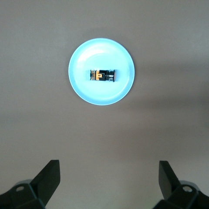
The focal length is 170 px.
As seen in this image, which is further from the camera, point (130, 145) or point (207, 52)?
point (130, 145)

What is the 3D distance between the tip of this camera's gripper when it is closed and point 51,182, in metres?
0.05

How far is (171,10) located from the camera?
0.43 meters

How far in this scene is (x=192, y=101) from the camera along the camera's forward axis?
493mm

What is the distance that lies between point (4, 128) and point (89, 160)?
289 millimetres

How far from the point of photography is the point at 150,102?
19.88 inches

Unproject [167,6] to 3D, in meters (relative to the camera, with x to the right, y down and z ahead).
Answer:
(0.167, -0.260, 0.434)

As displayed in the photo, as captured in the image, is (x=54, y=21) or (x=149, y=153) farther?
(x=149, y=153)

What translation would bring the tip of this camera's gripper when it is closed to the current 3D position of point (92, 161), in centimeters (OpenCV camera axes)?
(-4.3, 12.8, 40.8)

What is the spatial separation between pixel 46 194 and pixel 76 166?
481 mm

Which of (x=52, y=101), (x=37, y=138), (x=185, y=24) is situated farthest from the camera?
(x=37, y=138)

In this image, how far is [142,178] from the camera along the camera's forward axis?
1.891 feet

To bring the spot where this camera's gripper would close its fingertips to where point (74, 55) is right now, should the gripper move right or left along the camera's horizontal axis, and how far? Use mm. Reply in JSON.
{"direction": "left", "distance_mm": 86}

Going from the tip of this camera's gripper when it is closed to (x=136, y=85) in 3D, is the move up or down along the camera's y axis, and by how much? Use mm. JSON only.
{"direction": "up", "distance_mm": 121}

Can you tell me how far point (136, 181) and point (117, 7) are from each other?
549 mm

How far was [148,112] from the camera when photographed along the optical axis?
1.685ft

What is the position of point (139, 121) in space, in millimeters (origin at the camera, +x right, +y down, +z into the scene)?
(109, 54, 523)

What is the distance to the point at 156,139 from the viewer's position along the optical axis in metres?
0.53

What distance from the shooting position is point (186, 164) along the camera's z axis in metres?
0.55

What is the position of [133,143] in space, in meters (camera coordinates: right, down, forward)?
(0.095, 0.129, 0.545)

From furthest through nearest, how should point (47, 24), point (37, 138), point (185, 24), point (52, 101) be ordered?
point (37, 138)
point (52, 101)
point (47, 24)
point (185, 24)

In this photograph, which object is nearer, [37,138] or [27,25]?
[27,25]

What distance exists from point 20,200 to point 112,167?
1.666 ft

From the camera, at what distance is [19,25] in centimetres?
47.9

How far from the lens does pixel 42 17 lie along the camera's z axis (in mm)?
469

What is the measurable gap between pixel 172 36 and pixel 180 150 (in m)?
0.36

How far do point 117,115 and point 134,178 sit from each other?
0.24 metres
